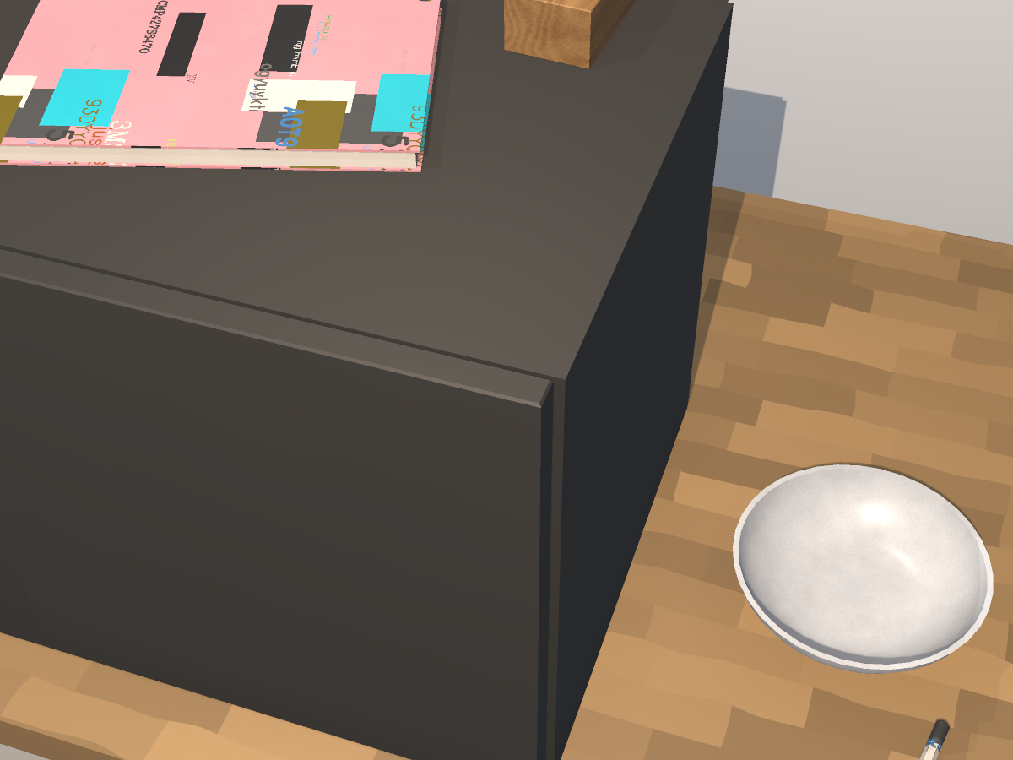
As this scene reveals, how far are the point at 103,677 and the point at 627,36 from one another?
1.359 ft

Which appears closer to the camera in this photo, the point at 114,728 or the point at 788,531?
the point at 114,728

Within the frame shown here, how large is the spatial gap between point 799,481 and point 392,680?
264mm

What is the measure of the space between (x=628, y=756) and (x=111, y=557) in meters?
0.266

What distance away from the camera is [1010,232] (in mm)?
1370

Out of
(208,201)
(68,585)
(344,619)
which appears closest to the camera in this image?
(208,201)

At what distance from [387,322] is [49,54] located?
0.743ft

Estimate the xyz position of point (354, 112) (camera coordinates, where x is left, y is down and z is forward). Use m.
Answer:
(0.064, -0.112, 0.620)

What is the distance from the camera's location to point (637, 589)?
0.797 m

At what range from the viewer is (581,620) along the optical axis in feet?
2.248

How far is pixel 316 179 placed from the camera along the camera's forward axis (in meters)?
0.606

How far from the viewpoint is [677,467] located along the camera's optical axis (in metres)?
0.858

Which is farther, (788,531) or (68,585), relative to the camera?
(788,531)

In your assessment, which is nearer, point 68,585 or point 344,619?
point 344,619

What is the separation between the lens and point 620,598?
0.793 m

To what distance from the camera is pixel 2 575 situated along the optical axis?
2.404ft

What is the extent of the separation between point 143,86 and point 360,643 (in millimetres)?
262

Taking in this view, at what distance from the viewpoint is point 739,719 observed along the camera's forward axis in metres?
0.740

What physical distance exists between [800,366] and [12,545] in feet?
1.558

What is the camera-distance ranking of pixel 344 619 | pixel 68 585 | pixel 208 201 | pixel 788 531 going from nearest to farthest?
pixel 208 201 < pixel 344 619 < pixel 68 585 < pixel 788 531

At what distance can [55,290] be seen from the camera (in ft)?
1.841

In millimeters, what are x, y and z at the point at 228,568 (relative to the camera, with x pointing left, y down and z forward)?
(123, 84, 658)

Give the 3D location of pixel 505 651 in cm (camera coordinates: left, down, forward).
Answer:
(0.1, 11.5, 62.9)
